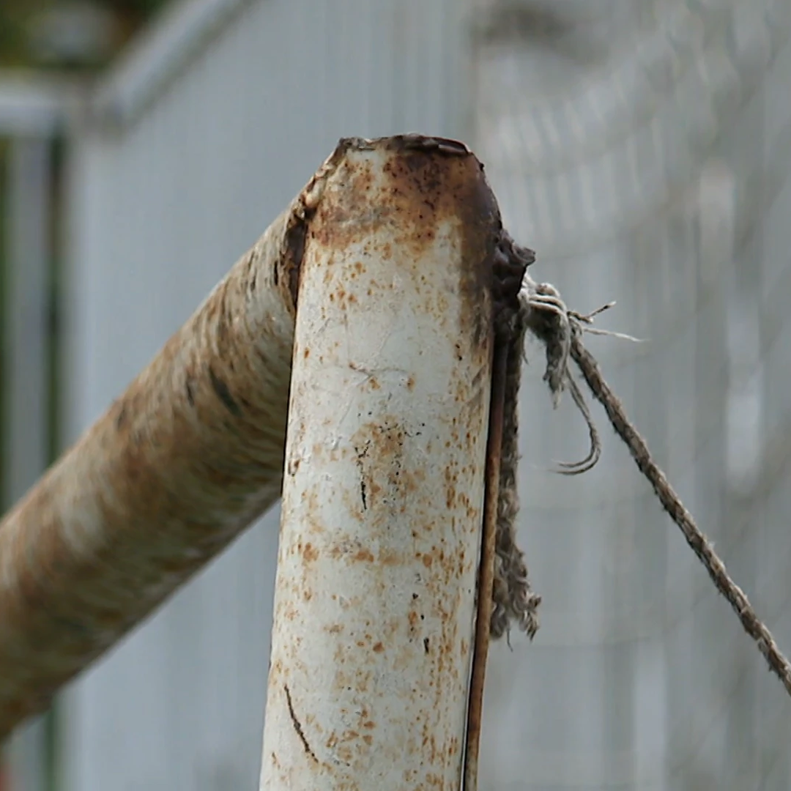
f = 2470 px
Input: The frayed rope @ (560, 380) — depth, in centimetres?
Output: The depth is 59.1 cm.
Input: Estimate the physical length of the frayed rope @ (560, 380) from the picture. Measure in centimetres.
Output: About 8.5 cm, I think.
